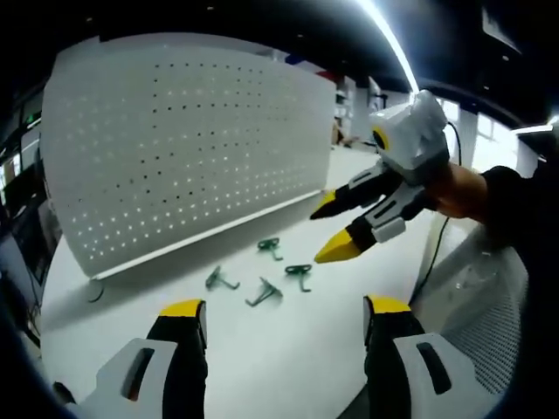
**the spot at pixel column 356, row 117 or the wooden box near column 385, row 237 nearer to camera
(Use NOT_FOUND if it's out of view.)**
NOT_FOUND

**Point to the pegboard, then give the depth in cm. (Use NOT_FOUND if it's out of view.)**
column 188, row 148, 27.2 centimeters

